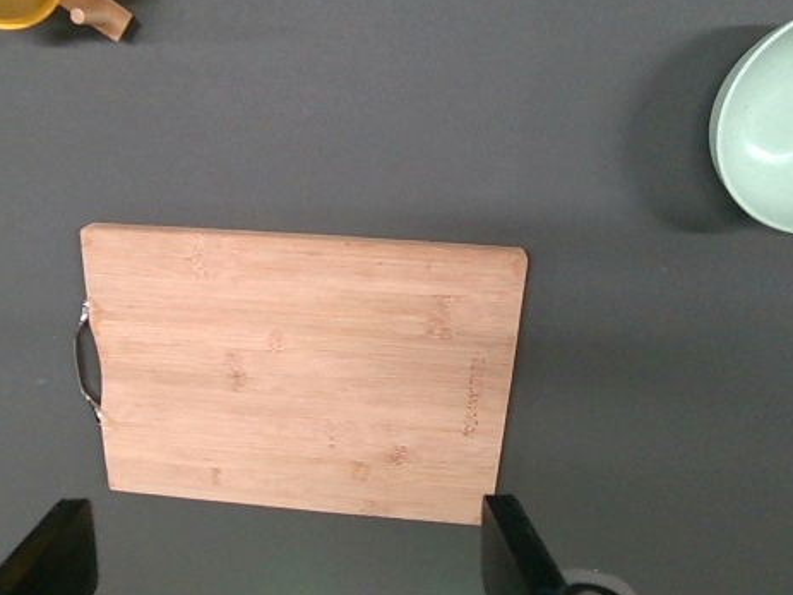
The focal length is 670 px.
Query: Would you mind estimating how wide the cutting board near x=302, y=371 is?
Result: 0.327m
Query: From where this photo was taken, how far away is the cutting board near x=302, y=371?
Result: 0.521m
